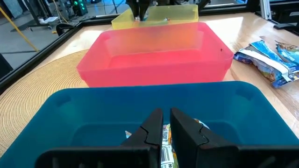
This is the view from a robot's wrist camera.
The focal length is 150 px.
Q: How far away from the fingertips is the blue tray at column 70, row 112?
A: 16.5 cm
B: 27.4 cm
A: A
